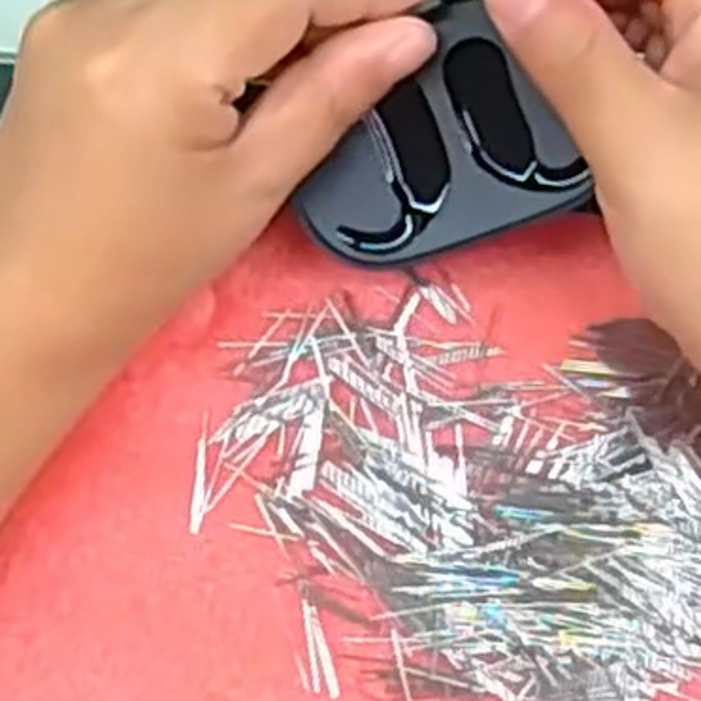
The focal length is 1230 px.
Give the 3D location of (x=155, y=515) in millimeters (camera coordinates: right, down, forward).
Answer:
(-53, 46, 351)

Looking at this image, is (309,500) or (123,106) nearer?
(123,106)

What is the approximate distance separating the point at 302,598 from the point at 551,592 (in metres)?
0.07

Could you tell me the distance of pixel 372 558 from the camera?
34.5cm

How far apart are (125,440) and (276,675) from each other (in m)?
0.08

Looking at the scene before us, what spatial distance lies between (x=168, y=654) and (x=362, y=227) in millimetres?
129

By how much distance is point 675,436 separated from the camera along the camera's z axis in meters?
0.35

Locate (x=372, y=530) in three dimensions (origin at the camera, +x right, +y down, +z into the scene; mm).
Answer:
(6, 51, 346)

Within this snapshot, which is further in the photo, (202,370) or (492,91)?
(202,370)

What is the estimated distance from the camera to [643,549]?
1.122 feet

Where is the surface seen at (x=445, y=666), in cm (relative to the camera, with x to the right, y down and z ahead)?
(2.7, 8.8, 34.0)

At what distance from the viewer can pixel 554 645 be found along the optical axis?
0.34m

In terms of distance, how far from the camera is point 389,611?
0.34 m

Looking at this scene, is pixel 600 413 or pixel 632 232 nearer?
pixel 632 232

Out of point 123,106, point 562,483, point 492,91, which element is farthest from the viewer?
point 562,483

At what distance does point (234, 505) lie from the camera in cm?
35.0

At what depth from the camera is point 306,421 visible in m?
0.35

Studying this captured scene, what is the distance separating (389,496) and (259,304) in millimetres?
66

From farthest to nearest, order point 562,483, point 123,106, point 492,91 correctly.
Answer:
point 562,483 > point 492,91 > point 123,106

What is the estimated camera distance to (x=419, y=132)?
0.32 meters

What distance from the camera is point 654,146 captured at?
0.890ft

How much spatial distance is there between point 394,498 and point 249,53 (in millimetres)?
131

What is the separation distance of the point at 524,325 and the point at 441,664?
9.9 cm
